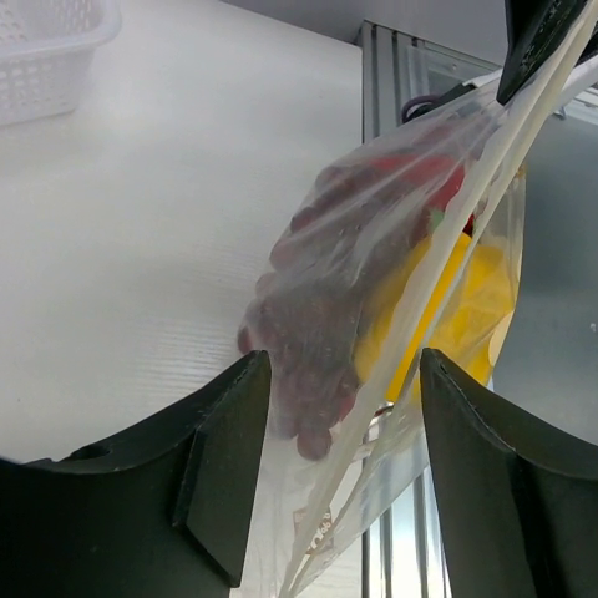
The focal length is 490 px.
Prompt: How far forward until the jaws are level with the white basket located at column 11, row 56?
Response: 9.9 inches

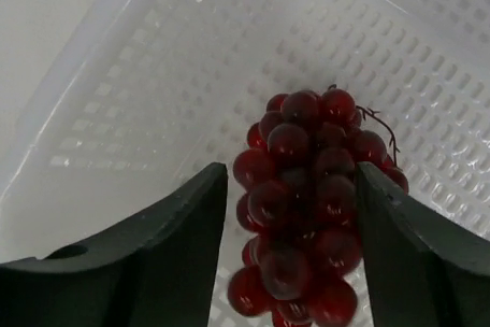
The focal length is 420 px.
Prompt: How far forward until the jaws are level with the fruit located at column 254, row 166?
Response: 1.2 inches

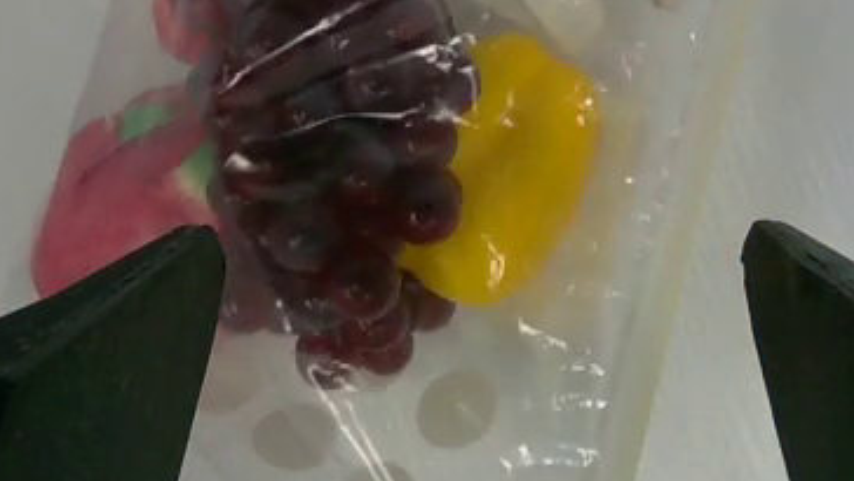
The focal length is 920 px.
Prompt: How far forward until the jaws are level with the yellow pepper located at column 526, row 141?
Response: 4.0 inches

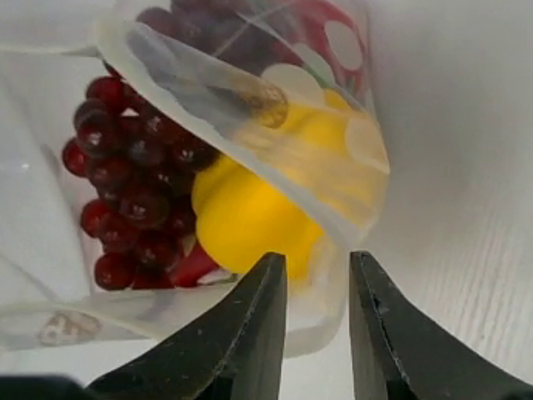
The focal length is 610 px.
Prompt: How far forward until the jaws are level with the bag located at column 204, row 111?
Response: 3.3 inches

